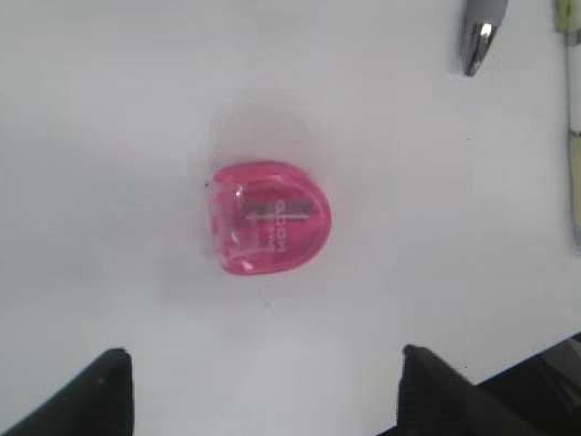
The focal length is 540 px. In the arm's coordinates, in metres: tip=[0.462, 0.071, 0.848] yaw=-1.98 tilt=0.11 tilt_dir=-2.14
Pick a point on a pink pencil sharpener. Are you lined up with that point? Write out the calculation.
Pink pencil sharpener: at (270, 213)
Where the gripper would land: (244, 262)
Gap right in the picture ≈ 0.009 m
Gap up in the picture ≈ 0.018 m
Picture right, in the arm's axes = (cos(yaw), sin(yaw)) = (cos(-1.98), sin(-1.98)) = (-0.398, -0.917)
Picture up, in the arm's axes = (-sin(yaw), cos(yaw)) = (0.917, -0.398)
Move = gap right * picture right + gap up * picture up = 0.009 * (-0.398, -0.917) + 0.018 * (0.917, -0.398) = (0.013, -0.015) m
New position = tip + move = (0.462, 0.071) + (0.013, -0.015) = (0.475, 0.056) m
Length of the move = sqrt(0.013^2 + (-0.015)^2) = 0.01985 m
Lined up (within 0.02 m)? 0.01985 < 0.02, so yes
